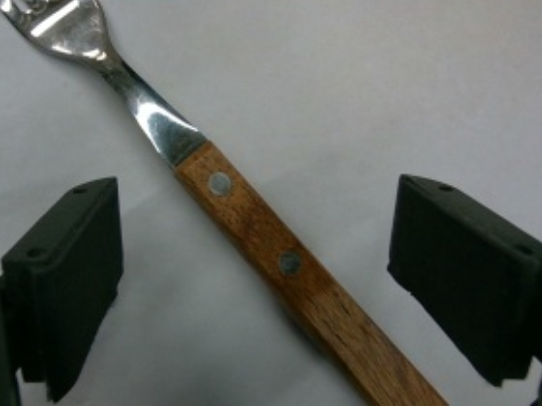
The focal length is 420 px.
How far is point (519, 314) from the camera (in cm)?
6.5
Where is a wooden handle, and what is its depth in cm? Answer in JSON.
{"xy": [391, 383], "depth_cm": 10.6}
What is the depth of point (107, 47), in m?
0.12
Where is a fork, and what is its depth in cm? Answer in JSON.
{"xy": [45, 0], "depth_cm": 12.0}
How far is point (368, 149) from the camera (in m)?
0.13
